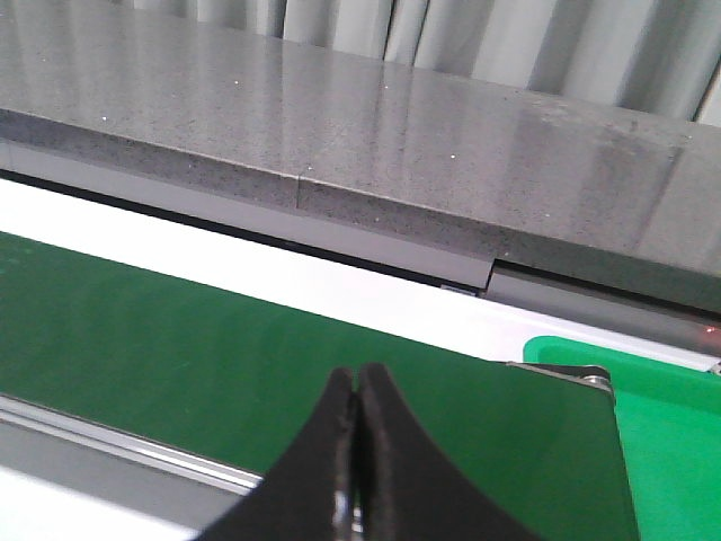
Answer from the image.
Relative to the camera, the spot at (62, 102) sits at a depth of 65.7 centimetres.
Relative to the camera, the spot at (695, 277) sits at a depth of 53.5 centimetres.
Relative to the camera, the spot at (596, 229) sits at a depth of 58.0 centimetres.
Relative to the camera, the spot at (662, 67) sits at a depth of 102.6 centimetres.
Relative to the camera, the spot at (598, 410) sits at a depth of 38.8 centimetres.
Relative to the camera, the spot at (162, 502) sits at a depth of 36.2 centimetres.
